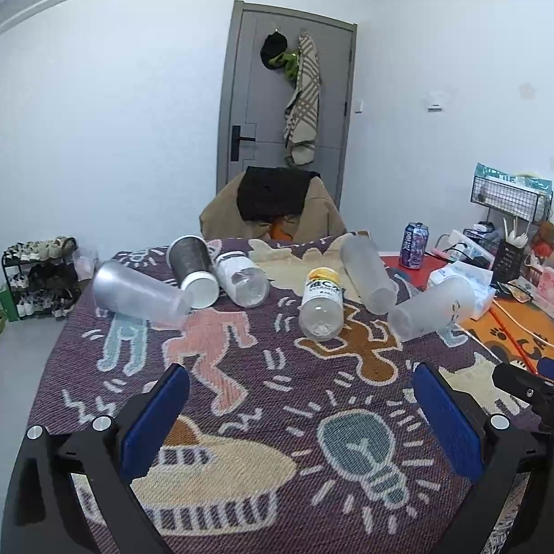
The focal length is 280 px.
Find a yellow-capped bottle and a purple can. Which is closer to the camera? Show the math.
Yellow-capped bottle: pixel (322, 305), depth ≈ 38.5 cm
Purple can: pixel (415, 245), depth ≈ 65.6 cm
Depths: 38.5 < 65.6
Answer: yellow-capped bottle
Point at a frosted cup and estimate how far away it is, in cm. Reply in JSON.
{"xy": [433, 311], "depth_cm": 40.2}
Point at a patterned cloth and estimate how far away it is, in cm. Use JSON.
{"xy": [281, 404], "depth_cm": 29.4}
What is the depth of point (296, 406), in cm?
29.3
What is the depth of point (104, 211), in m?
1.45
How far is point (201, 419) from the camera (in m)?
0.26
